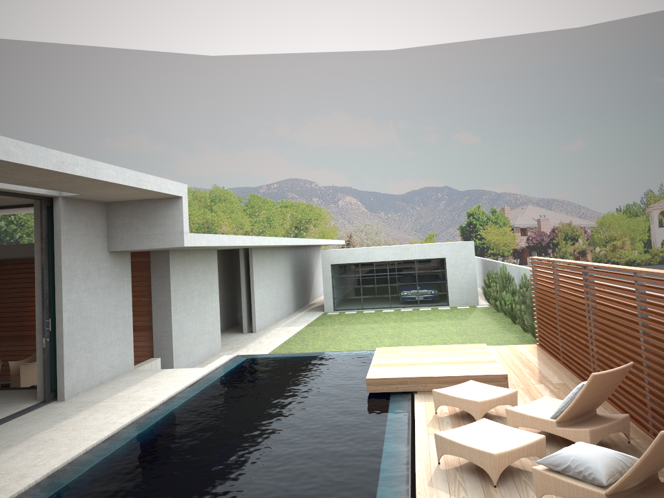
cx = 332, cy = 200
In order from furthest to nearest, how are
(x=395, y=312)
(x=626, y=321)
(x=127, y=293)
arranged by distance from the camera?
1. (x=395, y=312)
2. (x=127, y=293)
3. (x=626, y=321)

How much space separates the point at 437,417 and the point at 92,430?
4429 millimetres

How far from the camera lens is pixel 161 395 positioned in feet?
29.7

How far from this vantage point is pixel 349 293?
1017 inches

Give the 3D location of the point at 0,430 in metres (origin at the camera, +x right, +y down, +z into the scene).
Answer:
(-4.43, 3.07, 7.68)

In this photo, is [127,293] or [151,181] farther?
[127,293]

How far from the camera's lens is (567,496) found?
4371 millimetres

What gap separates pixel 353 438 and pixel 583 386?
8.38 feet

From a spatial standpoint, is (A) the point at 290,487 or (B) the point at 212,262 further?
(B) the point at 212,262

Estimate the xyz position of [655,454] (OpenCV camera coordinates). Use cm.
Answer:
(219, 172, 388)

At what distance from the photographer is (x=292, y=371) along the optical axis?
33.6ft

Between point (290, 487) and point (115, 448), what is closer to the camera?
point (290, 487)

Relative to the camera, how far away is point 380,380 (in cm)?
830

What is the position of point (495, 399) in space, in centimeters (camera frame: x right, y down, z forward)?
(193, 235, 678)

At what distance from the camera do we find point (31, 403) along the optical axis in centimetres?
895

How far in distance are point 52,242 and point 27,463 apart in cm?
401

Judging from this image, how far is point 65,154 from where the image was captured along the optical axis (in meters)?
7.02

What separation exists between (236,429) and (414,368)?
2983 millimetres

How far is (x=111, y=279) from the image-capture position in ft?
35.3

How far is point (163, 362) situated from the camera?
1321 centimetres

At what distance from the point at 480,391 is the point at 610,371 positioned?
76.1 inches

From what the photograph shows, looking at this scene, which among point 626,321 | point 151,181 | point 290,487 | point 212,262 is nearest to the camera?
point 290,487

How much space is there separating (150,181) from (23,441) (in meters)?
4.06
